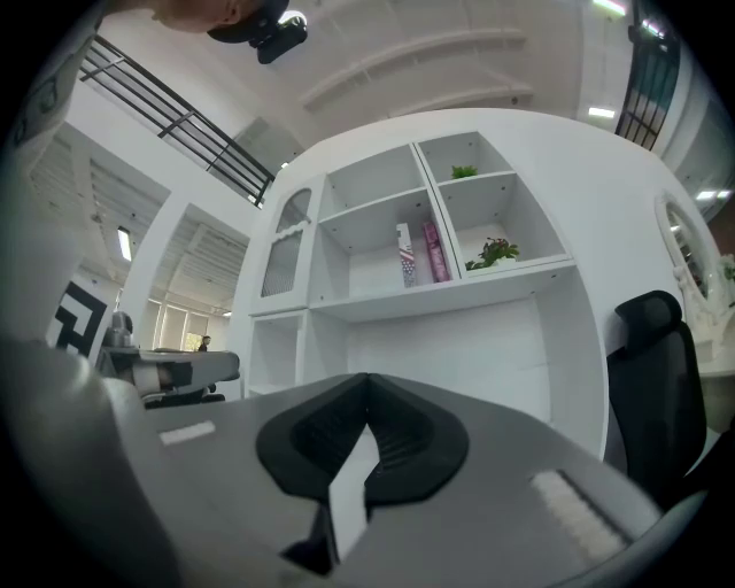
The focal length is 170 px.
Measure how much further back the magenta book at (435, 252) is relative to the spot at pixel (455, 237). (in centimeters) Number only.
9.2
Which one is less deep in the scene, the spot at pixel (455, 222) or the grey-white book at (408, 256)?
grey-white book at (408, 256)
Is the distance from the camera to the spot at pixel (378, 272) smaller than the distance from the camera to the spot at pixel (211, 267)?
Yes
